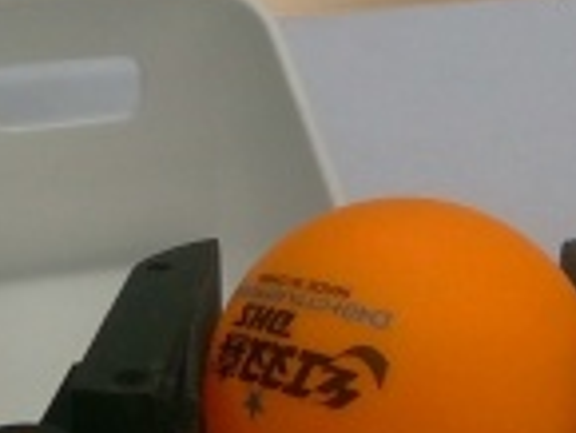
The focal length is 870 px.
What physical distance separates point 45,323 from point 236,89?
9.2 cm

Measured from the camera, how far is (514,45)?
1.215 feet

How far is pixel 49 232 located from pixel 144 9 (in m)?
0.076

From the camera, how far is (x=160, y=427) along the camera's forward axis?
0.075m

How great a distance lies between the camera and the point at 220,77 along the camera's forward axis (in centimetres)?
23.1

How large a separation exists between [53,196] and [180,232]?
4.0 centimetres

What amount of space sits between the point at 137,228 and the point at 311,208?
0.090 m

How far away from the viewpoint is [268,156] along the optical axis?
0.221 meters

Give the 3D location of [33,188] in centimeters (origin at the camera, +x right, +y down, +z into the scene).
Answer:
(-7.2, -0.7, 24.6)

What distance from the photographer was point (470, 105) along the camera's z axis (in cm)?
34.5

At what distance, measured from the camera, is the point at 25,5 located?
208 mm

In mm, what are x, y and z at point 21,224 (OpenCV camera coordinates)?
(-77, 3, 253)

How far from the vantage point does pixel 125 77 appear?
1.077ft

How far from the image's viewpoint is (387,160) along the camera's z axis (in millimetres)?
321

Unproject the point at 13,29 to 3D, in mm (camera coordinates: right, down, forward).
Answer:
(-65, -44, 212)

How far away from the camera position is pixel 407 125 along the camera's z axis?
0.333 m
